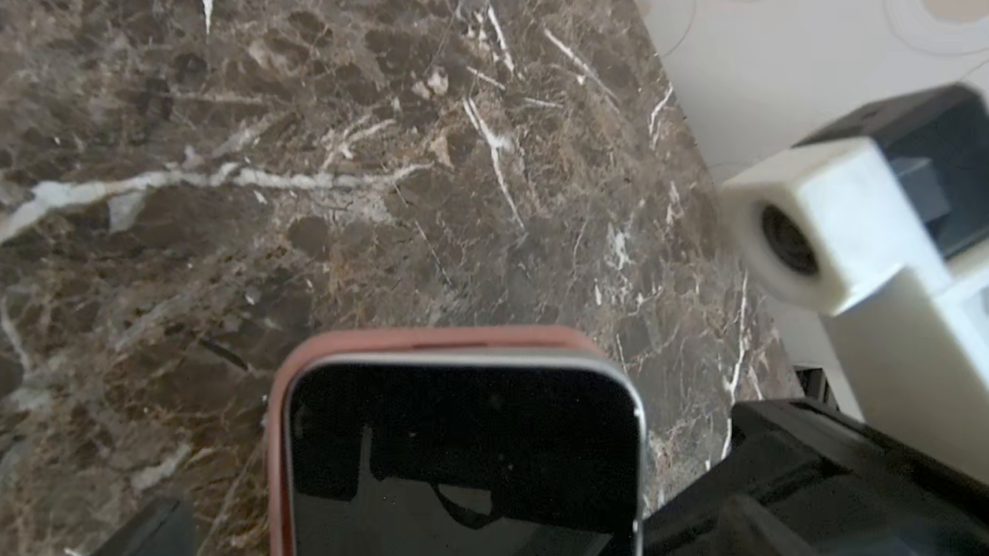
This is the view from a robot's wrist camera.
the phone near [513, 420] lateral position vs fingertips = Right by 1 centimeter
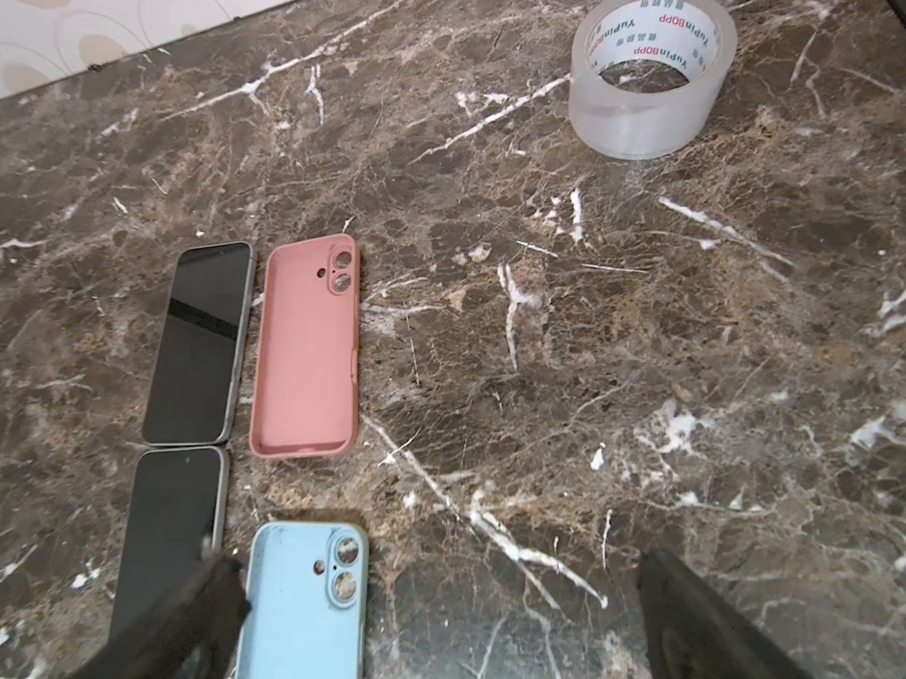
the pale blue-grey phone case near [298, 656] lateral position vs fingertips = Left by 8 centimeters
